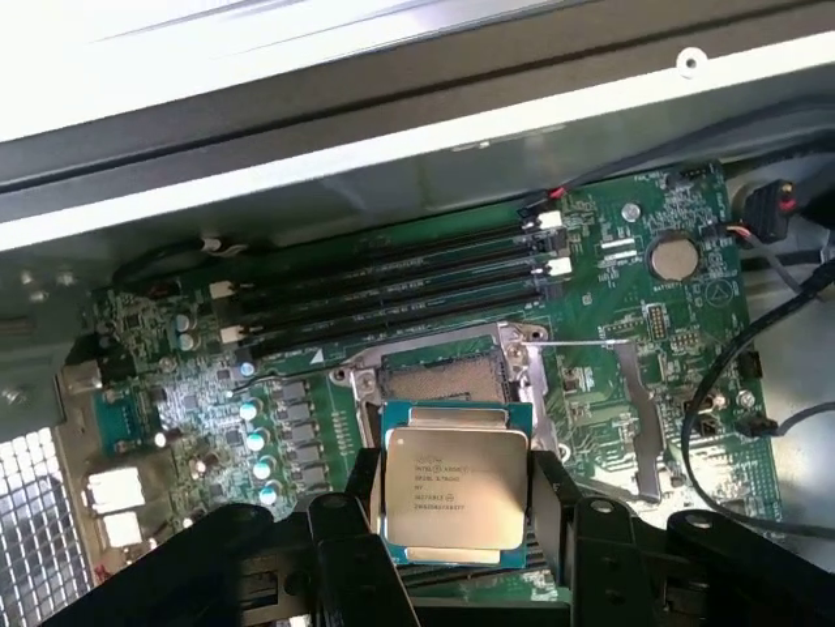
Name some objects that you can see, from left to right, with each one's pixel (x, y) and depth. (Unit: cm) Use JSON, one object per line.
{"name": "black cable", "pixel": [129, 271], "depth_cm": 19.7}
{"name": "green motherboard", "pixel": [238, 362], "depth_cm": 24.9}
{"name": "metal CPU socket", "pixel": [455, 478], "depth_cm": 14.3}
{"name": "black cable connector", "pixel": [716, 230], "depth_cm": 22.3}
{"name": "black cable", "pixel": [749, 237], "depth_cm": 20.7}
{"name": "black cable connector", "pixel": [758, 425], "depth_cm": 22.6}
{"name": "black cable connector", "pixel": [767, 210], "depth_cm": 20.5}
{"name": "black cable", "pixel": [792, 421], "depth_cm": 19.7}
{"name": "black cable", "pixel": [800, 257], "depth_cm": 24.9}
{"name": "black cable", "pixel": [814, 144], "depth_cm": 23.6}
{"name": "black cable", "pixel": [823, 276], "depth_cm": 19.7}

